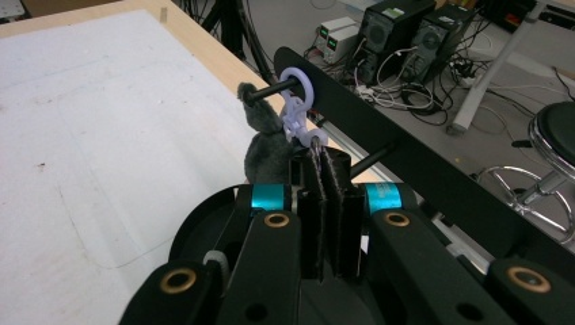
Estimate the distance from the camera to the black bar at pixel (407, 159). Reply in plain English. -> The black bar at pixel (407, 159) lies at roughly 14.0 cm from the camera.
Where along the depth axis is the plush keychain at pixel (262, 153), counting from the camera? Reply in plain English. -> Measured from the camera, the plush keychain at pixel (262, 153) is 21.6 cm away.
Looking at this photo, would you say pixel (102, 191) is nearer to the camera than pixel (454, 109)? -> yes
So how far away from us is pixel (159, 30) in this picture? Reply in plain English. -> The distance from the camera to pixel (159, 30) comes out to 52.7 cm.
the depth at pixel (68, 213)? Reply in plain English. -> By my estimate, pixel (68, 213) is 29.8 cm from the camera.
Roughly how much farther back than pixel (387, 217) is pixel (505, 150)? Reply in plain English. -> How much farther pixel (505, 150) is than pixel (387, 217) from the camera: 129.5 cm.
